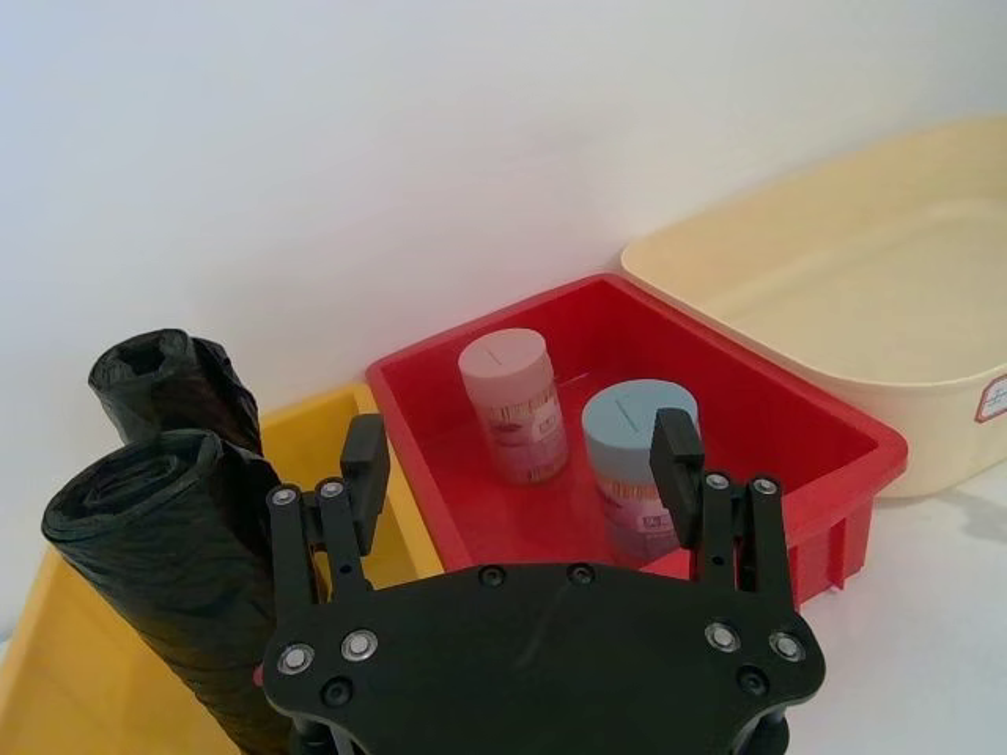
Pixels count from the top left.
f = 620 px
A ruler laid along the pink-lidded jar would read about 9.6 cm.
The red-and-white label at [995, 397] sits 28.9 cm from the camera.
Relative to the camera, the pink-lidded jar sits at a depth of 34.5 cm.
